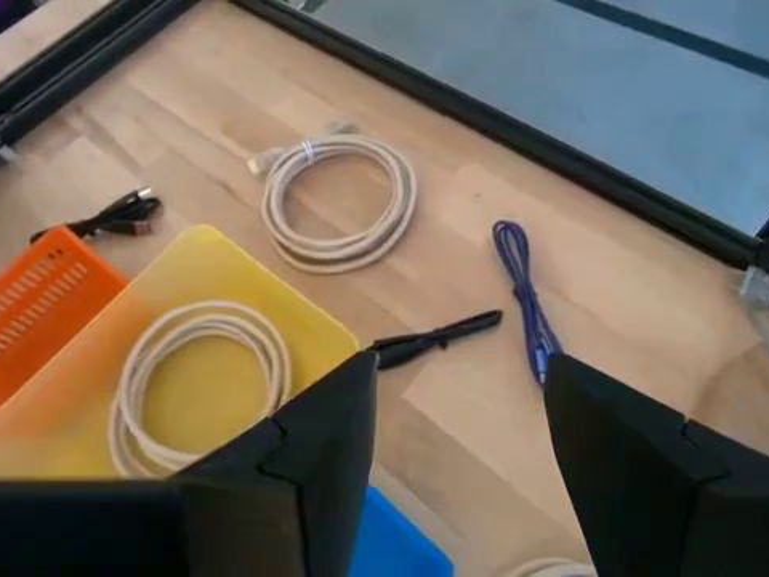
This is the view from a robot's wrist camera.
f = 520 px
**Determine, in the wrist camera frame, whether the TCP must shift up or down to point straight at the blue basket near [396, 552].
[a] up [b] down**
[b]

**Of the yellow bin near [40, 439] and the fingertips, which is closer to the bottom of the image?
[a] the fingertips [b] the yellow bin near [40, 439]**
[b]

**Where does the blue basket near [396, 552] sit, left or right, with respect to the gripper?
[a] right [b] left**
[b]

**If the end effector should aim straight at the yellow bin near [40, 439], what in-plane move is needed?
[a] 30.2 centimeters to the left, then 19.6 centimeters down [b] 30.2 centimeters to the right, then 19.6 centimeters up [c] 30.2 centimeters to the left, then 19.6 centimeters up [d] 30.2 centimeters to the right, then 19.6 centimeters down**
[a]

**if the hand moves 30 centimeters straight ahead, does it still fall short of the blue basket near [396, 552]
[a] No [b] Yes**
[a]

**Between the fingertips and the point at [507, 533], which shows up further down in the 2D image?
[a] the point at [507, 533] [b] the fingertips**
[a]

